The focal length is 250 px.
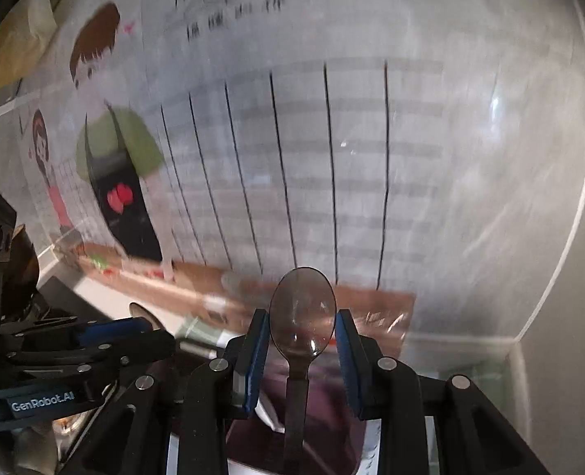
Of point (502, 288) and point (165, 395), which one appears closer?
point (165, 395)

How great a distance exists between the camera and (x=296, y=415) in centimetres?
10.0

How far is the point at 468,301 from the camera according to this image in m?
0.19

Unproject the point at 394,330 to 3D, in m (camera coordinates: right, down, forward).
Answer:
(0.106, 0.097, 0.235)

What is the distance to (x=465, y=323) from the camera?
0.20m

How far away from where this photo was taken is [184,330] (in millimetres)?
333

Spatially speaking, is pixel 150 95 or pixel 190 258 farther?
pixel 190 258

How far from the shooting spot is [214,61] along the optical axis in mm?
161

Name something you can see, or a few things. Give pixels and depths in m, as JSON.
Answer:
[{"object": "maroon holder", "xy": [336, 436], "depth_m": 0.127}]

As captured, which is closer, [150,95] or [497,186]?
[497,186]

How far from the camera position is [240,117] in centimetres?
18.3

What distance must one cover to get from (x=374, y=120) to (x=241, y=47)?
0.378ft

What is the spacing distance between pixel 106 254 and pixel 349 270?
1.578 feet

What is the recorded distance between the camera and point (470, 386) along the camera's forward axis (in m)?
0.06

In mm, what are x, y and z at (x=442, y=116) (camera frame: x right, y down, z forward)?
(97, -81, 130)

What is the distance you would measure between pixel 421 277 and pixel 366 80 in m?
0.17

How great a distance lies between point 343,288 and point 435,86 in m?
0.19

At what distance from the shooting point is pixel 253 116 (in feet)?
0.59
